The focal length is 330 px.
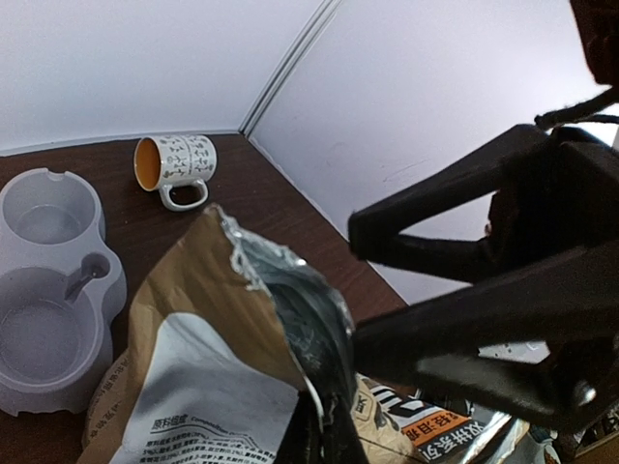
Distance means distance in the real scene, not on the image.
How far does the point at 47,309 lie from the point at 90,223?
12.3 centimetres

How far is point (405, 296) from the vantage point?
0.764 meters

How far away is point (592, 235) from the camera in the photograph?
74 mm

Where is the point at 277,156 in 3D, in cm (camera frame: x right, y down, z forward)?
(-10.9, -22.7, 83.8)

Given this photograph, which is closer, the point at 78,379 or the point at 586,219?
the point at 586,219

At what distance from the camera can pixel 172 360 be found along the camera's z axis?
3.75 inches

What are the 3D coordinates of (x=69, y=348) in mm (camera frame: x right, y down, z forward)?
(-252, 108, 252)

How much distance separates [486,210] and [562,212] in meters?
0.627

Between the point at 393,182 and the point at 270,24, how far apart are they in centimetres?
45.5

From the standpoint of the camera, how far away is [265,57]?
68.5 cm

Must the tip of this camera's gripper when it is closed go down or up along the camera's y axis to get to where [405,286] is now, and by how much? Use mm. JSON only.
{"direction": "down", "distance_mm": 54}

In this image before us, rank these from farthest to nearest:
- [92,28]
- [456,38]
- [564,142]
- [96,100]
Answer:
[456,38], [96,100], [92,28], [564,142]

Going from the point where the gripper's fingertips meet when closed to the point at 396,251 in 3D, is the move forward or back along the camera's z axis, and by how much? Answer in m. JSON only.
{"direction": "forward", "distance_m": 0.019}

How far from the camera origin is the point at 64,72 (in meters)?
0.345

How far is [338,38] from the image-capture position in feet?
2.255

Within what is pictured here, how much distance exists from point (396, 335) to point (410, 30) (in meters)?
0.759

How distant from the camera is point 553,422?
0.217 ft

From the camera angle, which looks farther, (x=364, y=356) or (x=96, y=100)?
(x=96, y=100)

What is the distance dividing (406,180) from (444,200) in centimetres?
64.2

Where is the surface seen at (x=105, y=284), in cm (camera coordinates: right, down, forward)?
(-21.8, 4.4, 28.5)

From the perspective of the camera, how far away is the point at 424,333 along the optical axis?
0.204 ft

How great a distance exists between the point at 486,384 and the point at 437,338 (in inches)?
1.03

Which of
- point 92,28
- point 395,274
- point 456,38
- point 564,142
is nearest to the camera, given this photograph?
point 564,142

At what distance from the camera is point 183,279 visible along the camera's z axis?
0.091 metres

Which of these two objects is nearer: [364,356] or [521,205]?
[364,356]

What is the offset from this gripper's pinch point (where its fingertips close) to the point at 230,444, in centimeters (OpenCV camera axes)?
(-3.5, 2.5, 1.3)

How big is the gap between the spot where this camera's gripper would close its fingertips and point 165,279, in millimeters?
64
